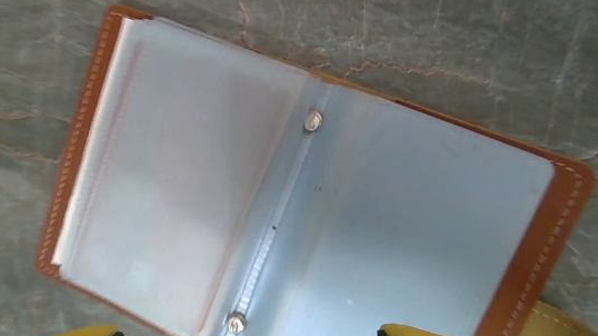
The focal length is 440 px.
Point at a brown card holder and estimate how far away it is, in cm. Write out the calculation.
Position in the image: (309, 216)
Opposite edges: (65, 152), (525, 319)
Apparent span = sqrt((525 - 65)^2 + (319 - 152)^2) = 489 px
Physical span ≈ 15.9 cm
Depth = focal length * physical span / apparent span = 440 * 15.9 / 489 = 14.3 cm
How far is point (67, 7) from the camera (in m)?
0.158
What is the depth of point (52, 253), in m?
0.162
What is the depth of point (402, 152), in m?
0.126
